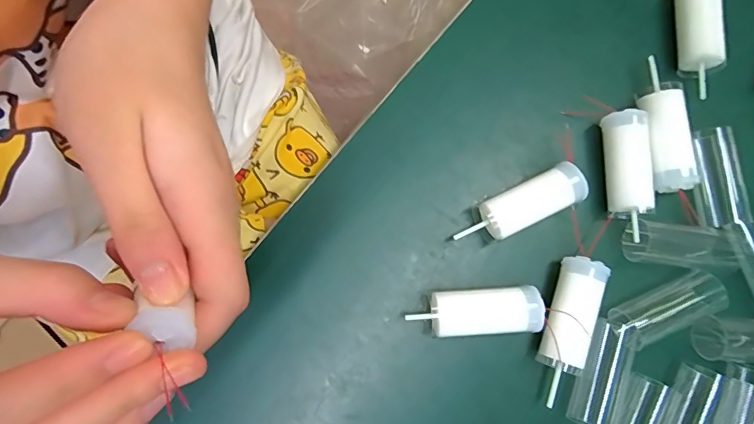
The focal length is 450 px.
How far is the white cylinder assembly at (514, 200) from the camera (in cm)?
21.7
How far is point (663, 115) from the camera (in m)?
0.220
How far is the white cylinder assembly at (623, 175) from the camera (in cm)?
22.1
